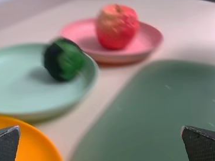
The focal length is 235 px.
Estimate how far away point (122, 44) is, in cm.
40.2
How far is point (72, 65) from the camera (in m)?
0.318
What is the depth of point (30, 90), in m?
0.322
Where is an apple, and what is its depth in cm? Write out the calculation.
Position in the image: (116, 26)
Edges: (117, 4), (117, 49)
Size in the image = 49 - 4 = 45 px
Actual size ≈ 7.6 cm
Distance from the camera = focal length * actual size / size in the image = 235 * 7.6 / 45 = 39.7 cm
